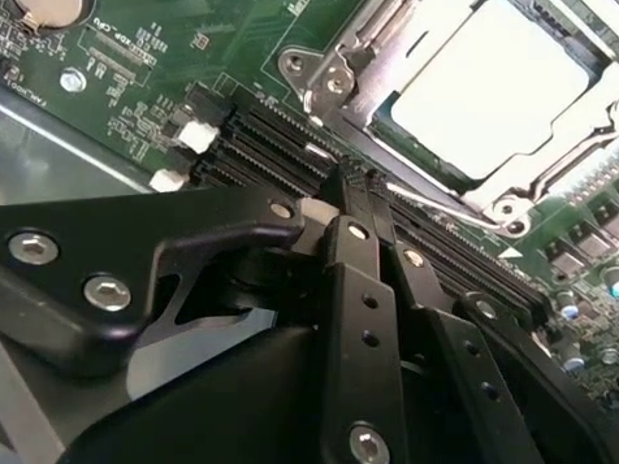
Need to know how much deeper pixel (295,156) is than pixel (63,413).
10.3 cm

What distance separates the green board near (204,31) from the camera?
14.6 cm

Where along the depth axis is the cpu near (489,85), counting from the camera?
14.0 cm

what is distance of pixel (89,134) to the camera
17.1 cm

